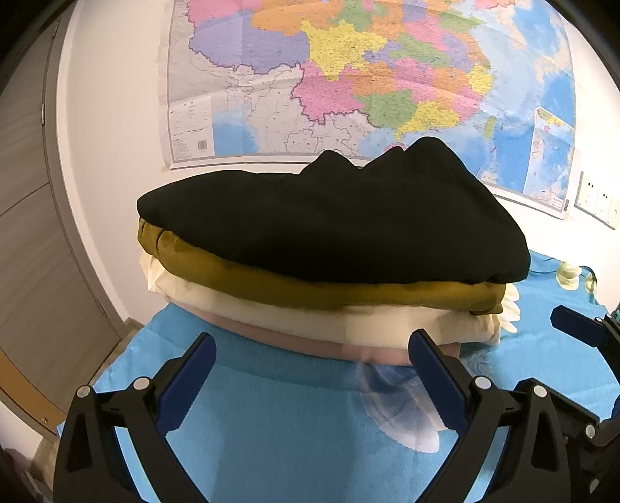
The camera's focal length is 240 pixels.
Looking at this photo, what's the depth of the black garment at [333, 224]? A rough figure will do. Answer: 18 cm
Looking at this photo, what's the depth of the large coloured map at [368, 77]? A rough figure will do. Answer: 30 cm
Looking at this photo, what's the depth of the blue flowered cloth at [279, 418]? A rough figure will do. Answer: 19 cm
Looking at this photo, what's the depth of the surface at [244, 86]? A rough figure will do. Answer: 35 cm
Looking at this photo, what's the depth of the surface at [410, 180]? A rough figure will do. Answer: 21 cm
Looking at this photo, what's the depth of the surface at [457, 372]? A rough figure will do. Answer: 8 cm
